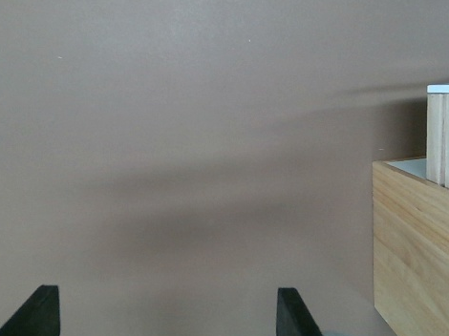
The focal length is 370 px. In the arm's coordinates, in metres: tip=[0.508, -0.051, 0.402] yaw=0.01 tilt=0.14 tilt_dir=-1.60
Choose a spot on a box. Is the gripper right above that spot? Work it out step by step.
Box: at (433, 232)
Going straight down, the gripper lands at: (187, 135)
Error right in the image ~ 0.292 m
Error up in the image ~ -0.096 m
Image right, in the arm's axes = (cos(yaw), sin(yaw)) = (cos(0.01), sin(0.01)) = (1.000, 0.010)
Image up, in the arm's axes = (-sin(yaw), cos(yaw)) = (-0.010, 1.000)
Move = error right * image right + error up * image up = 0.292 * (1.000, 0.010) + (-0.096) * (-0.010, 1.000) = (0.293, -0.093) m
Target = tip + move = (0.508, -0.051) + (0.293, -0.093) = (0.801, -0.144) m
Length of the move = sqrt(0.293**2 + (-0.093)**2) = 0.307 m
Lined up (within 0.02 m)? 0.307 >= 0.02, so no
